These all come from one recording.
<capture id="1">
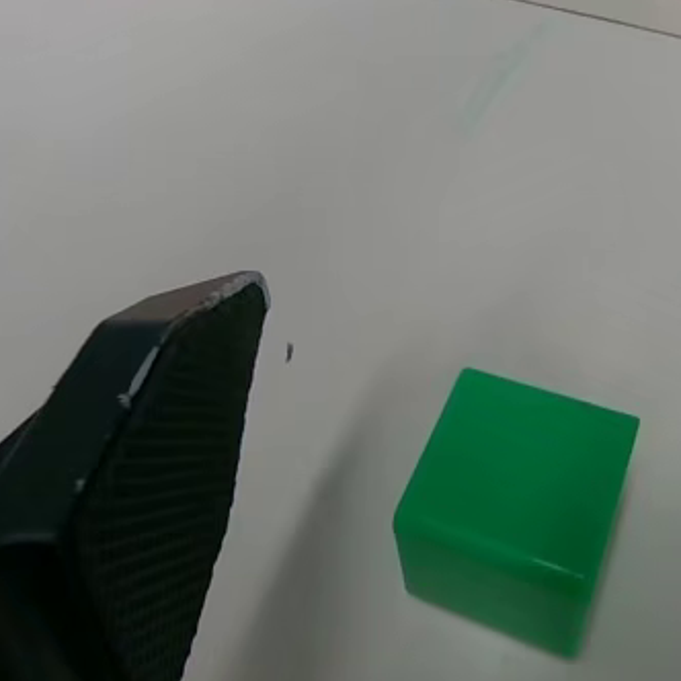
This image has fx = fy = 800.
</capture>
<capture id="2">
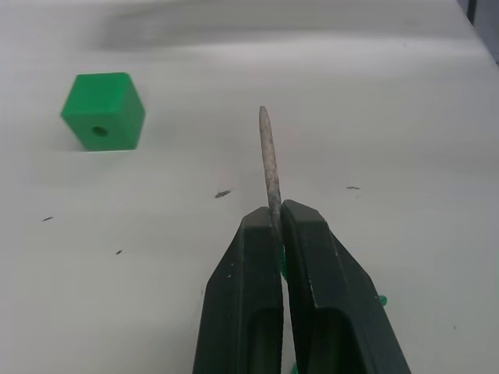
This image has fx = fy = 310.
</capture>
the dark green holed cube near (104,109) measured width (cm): 4.2
